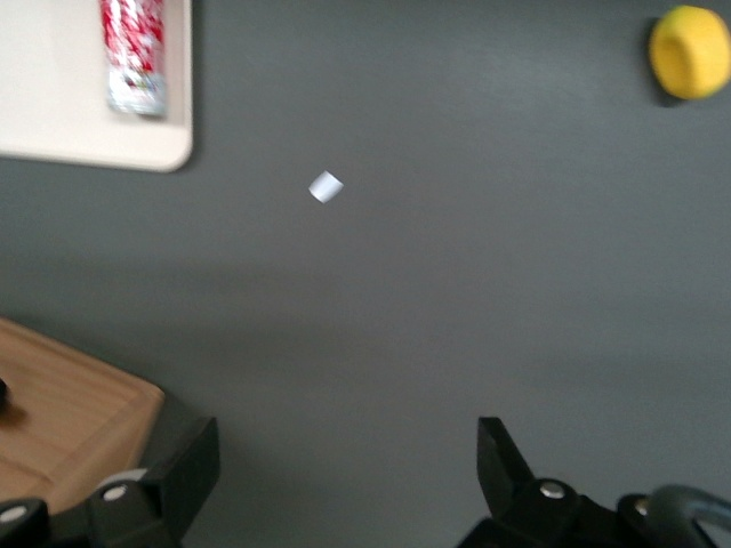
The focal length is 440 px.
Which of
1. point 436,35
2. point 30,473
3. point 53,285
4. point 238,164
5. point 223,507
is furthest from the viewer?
point 223,507

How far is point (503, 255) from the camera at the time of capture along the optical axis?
1.609ft

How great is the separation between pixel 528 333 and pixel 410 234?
0.183 metres

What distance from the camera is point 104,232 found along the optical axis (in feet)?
1.601

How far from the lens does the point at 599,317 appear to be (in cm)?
50.8

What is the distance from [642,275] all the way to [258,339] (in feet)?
1.466

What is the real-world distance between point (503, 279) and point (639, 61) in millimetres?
259

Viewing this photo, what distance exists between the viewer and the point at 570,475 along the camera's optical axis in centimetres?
56.3

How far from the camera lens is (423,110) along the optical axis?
453 mm

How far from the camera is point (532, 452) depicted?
0.554 metres

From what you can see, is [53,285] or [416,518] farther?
[416,518]

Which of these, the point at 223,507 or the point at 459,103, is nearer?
the point at 459,103

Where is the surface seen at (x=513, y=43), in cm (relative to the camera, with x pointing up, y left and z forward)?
(23.1, -14.3, 43.7)

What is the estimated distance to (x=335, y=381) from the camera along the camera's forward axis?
53.1 cm

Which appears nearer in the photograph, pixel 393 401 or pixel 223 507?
pixel 393 401

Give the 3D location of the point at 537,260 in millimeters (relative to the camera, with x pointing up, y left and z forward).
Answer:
(15, -187, 492)

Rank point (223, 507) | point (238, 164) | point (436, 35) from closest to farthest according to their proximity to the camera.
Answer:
point (436, 35)
point (238, 164)
point (223, 507)

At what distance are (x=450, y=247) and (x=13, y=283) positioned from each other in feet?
1.655

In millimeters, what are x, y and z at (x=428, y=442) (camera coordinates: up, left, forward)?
(-211, -73, 551)

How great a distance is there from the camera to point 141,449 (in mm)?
545

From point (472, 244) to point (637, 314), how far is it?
0.702 feet

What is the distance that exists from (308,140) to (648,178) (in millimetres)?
365

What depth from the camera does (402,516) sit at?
1.903ft
